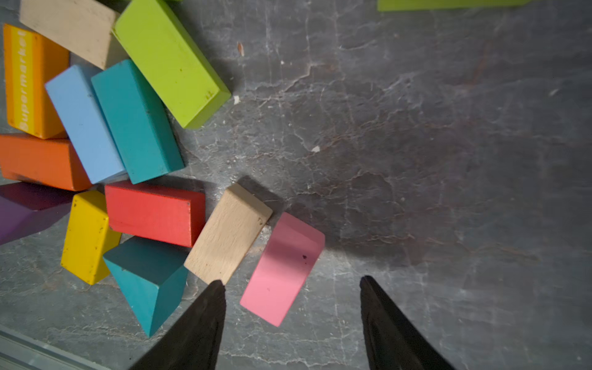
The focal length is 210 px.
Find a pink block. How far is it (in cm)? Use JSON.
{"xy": [294, 247], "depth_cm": 11.4}
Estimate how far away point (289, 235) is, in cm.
11.4
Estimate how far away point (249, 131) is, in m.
0.122
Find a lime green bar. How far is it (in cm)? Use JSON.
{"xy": [153, 36], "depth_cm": 10.6}
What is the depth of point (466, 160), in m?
0.105
